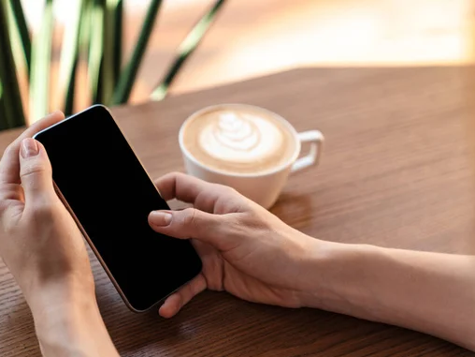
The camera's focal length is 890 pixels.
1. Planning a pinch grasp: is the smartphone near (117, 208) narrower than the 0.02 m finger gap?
No
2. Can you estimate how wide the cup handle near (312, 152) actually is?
About 0.023 m
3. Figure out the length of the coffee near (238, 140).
About 0.095 m
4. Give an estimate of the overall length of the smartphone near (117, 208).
About 0.144 m
